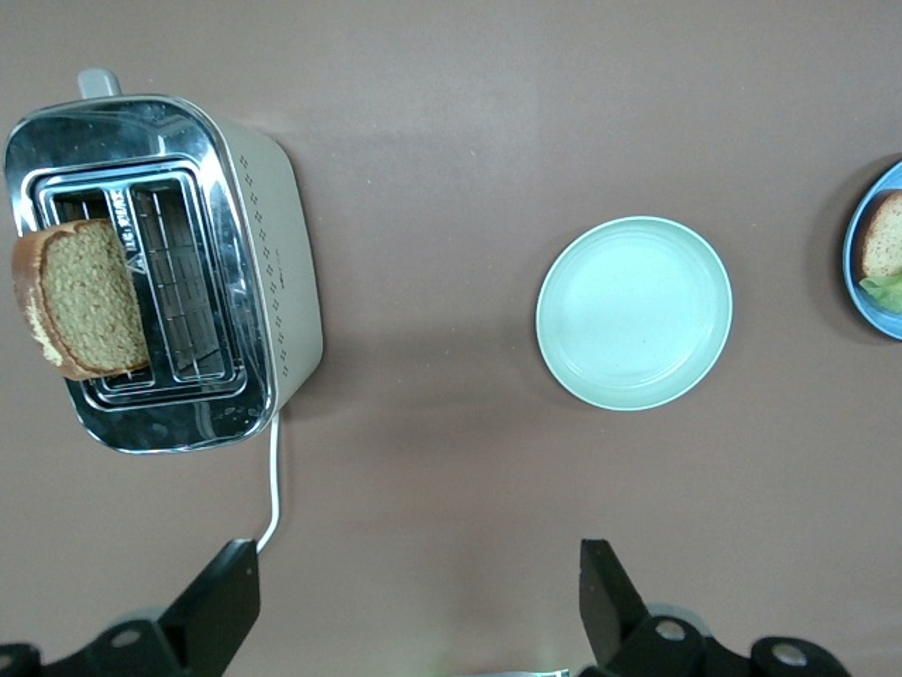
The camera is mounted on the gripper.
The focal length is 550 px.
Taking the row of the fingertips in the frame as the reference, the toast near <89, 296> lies above it.
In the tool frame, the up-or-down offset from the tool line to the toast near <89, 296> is 7.6 centimetres up.
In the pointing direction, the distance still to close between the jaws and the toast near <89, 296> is 20.5 centimetres.
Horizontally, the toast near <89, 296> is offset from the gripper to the left.
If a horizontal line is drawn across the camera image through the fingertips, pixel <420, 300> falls above it.
